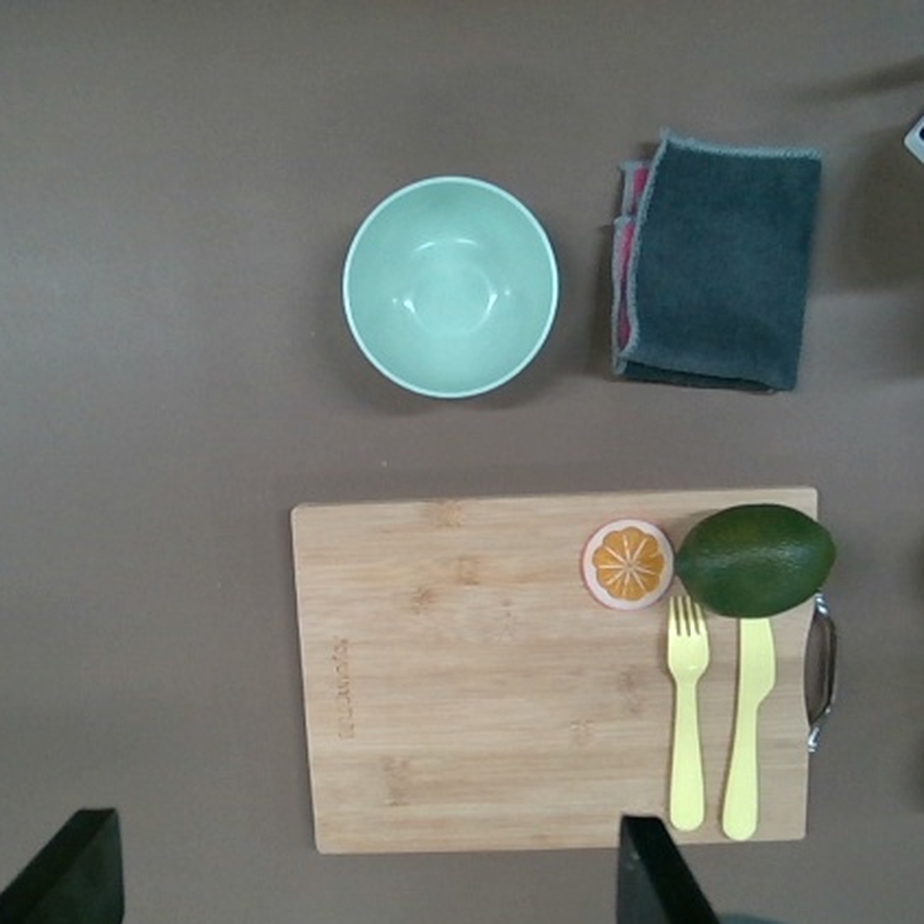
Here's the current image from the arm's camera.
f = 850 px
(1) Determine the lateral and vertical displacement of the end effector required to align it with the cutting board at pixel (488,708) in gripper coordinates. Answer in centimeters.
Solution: 5.0 centimeters right / 10.2 centimeters down
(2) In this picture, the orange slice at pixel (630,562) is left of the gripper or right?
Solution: Right
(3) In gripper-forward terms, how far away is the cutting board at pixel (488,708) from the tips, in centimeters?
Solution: Roughly 37.7 centimeters
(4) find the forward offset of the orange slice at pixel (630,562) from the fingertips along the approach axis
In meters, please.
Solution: Roughly 0.363 meters
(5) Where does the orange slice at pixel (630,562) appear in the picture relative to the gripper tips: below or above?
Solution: Above
